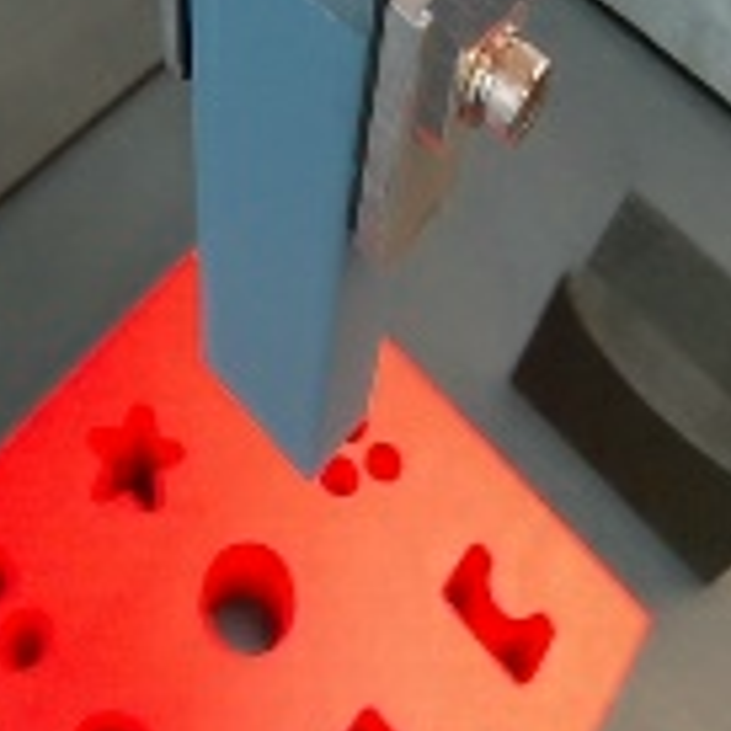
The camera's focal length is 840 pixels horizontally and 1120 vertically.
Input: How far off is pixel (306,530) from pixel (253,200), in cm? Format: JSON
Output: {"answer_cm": 20.7}
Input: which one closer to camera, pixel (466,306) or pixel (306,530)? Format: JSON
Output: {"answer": "pixel (306,530)"}
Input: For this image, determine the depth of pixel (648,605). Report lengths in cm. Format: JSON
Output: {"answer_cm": 42.1}
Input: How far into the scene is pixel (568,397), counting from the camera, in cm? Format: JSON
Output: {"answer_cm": 43.1}
